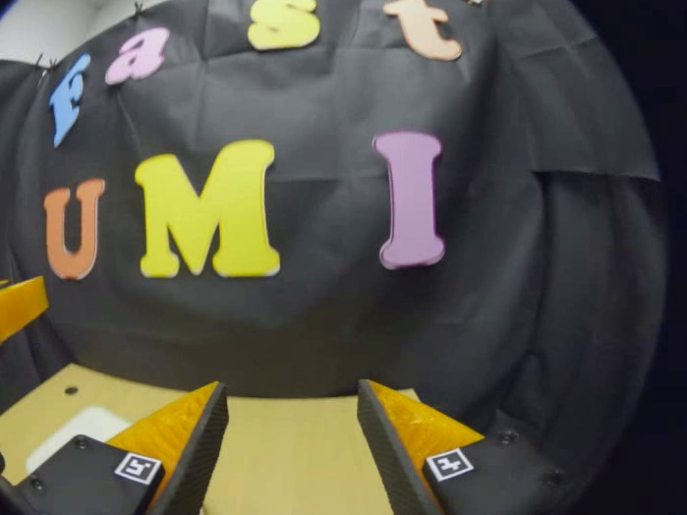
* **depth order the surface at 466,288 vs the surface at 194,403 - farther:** The surface at 466,288.
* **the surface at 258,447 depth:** 56.8 centimeters.
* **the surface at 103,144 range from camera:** 71.5 centimeters.
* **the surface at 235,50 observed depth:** 66.5 centimeters.
